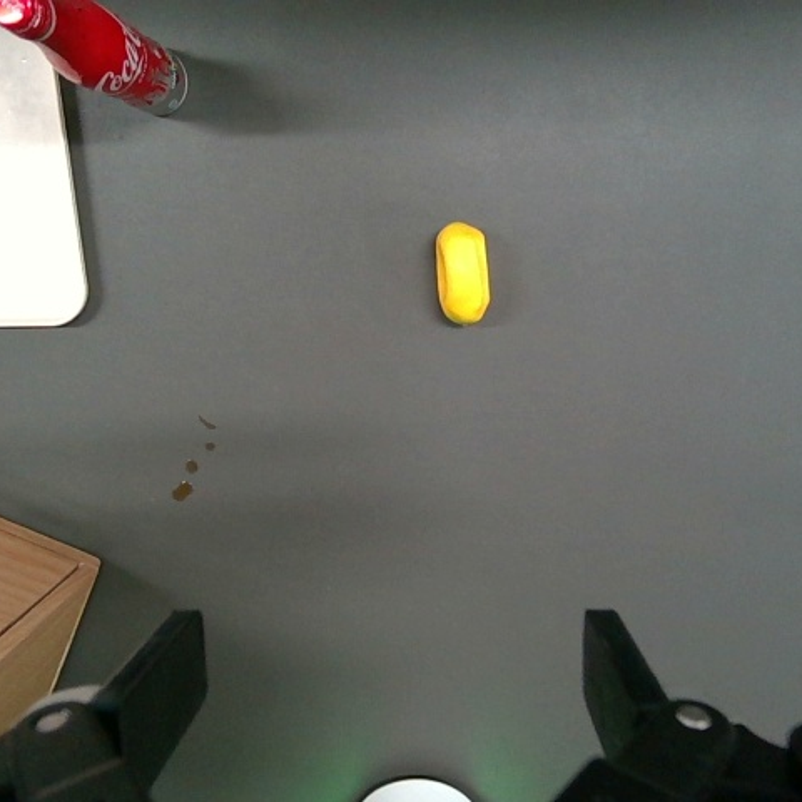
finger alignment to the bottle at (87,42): Left 196 millimeters and up 238 millimeters.
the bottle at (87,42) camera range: 384 millimeters.
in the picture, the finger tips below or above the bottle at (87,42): Below.
